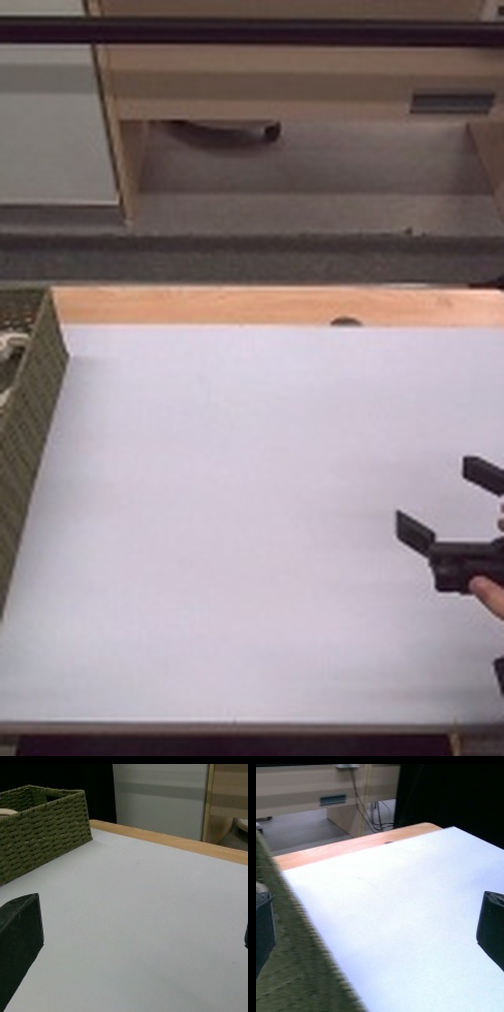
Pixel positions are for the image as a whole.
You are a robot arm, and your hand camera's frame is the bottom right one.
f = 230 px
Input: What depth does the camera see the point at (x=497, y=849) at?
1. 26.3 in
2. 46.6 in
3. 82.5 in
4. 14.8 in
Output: 1
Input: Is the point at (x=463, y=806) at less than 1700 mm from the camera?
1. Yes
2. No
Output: 1
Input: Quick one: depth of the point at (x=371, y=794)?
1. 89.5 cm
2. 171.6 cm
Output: 2
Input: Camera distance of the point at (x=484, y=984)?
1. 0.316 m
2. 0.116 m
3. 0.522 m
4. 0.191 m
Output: 1
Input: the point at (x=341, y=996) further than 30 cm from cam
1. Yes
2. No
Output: 2
